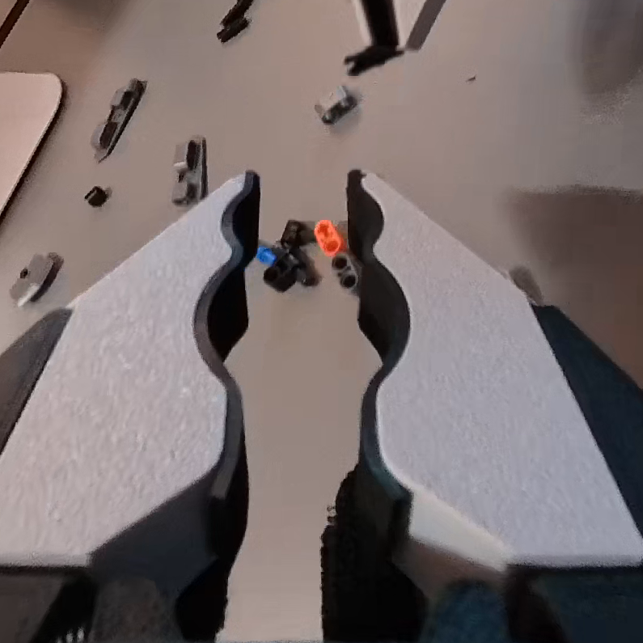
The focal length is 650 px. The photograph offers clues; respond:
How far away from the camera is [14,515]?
6.9cm

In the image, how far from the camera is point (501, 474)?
0.07 metres

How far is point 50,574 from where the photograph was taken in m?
0.07

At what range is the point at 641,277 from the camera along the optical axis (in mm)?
177

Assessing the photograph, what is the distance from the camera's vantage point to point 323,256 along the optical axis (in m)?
0.23

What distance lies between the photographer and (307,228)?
0.24m

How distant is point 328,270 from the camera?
0.23 meters
